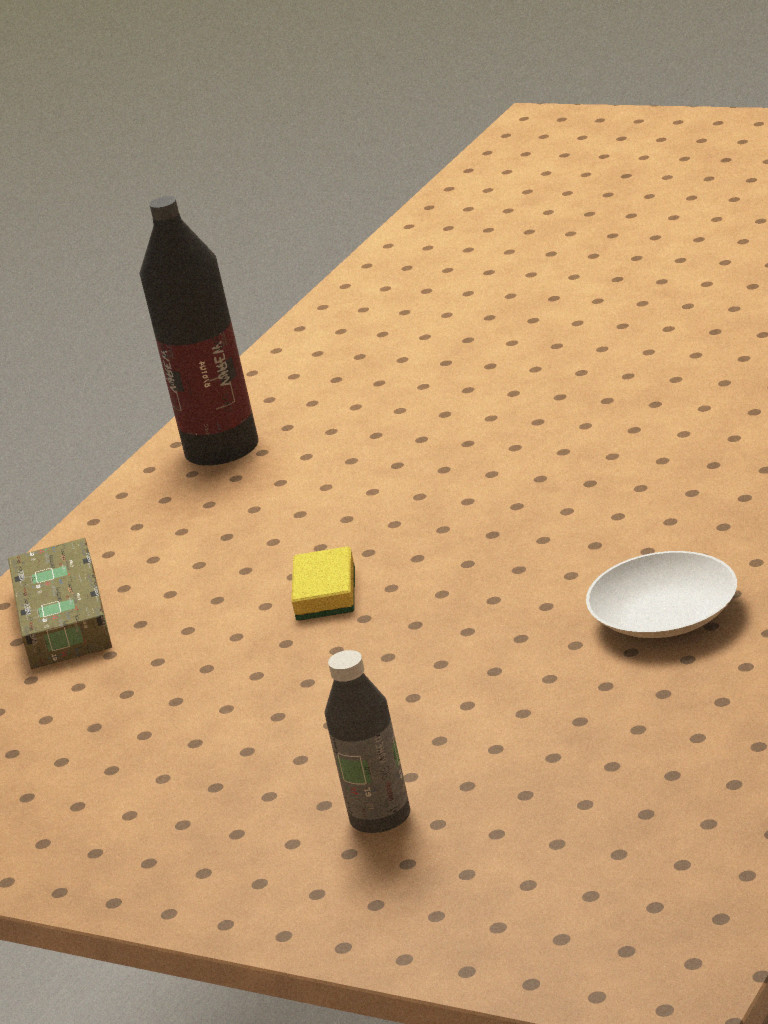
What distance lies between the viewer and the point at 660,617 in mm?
2701

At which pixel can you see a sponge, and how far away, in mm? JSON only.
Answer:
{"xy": [323, 583], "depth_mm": 2835}

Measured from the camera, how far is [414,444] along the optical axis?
10.239 feet

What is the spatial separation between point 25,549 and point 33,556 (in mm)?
1498

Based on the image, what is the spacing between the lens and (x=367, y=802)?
2.47 meters

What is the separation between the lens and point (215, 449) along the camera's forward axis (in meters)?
3.16

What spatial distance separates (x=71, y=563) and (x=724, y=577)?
0.70m

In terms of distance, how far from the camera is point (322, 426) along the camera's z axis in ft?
10.51

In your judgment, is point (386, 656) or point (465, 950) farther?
point (386, 656)

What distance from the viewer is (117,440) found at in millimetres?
4736

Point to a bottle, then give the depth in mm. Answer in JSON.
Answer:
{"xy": [196, 341], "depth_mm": 3091}

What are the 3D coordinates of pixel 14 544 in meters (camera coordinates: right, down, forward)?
(-0.598, 0.053, 4.475)

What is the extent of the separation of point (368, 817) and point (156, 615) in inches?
19.77

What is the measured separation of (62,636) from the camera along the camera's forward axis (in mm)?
2833

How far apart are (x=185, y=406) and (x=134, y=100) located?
10.501 feet

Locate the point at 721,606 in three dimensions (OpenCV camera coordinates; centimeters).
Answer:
(32.4, 9.1, 265.1)

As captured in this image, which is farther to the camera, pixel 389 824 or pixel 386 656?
pixel 386 656

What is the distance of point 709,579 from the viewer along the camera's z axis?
272.6 centimetres

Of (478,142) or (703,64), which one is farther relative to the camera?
(703,64)
